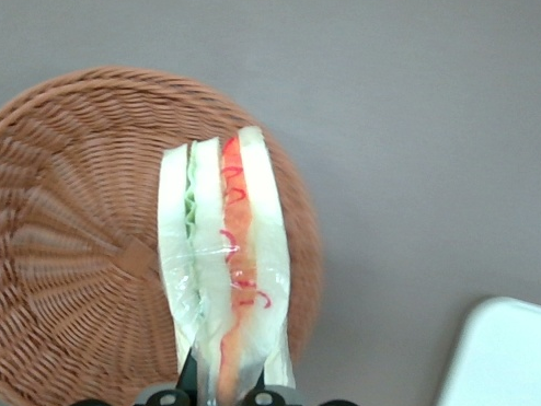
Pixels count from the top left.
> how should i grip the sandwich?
gently, so it doesn't get squashed
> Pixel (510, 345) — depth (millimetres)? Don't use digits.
three hundred seventy-nine millimetres
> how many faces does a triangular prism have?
five faces
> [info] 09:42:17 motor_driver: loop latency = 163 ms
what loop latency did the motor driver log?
it logged a loop latency of 163 ms.
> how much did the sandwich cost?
can't tell from the photo
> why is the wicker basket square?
it isn't square, the wicker basket is round.
